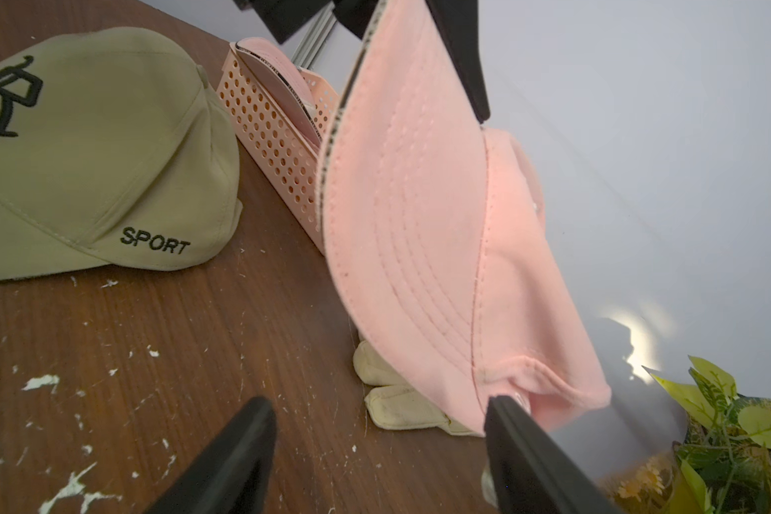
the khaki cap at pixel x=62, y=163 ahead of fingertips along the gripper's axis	14.7 centimeters
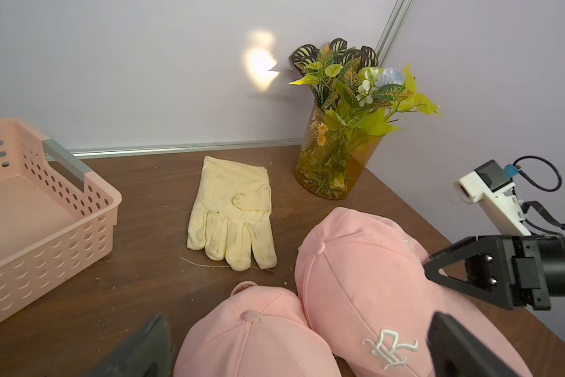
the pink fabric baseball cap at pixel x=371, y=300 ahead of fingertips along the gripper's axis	11.8 centimeters
